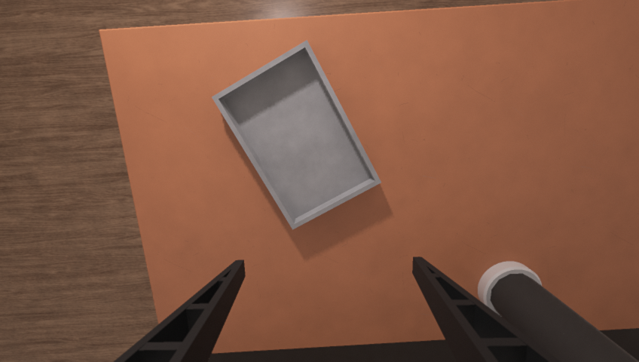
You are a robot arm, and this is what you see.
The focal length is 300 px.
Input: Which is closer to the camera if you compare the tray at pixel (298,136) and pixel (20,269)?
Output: The tray at pixel (298,136).
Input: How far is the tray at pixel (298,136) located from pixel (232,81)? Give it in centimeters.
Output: About 11.4 centimeters.
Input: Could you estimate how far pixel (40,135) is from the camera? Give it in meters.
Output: About 1.128 meters.
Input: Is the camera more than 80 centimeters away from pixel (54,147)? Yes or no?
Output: Yes.
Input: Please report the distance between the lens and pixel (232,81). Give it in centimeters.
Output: About 40.7 centimeters.
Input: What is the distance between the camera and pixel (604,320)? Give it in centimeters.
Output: About 49.4 centimeters.
